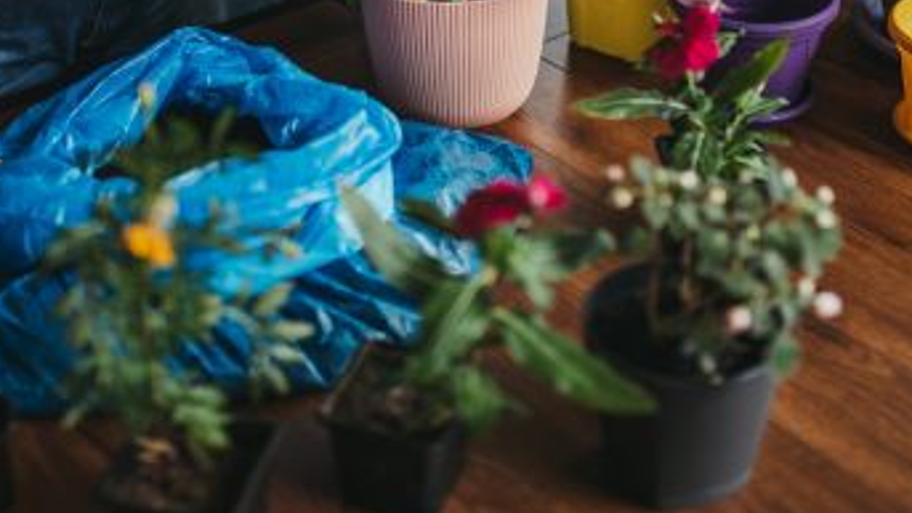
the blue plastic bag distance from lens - 1.35 metres
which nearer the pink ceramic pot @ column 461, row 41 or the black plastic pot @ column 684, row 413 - the black plastic pot
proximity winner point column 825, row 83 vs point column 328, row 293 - point column 328, row 293
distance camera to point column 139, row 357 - 1.22 metres
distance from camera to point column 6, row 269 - 1.40 metres
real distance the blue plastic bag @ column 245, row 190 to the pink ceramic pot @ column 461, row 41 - 0.26 metres
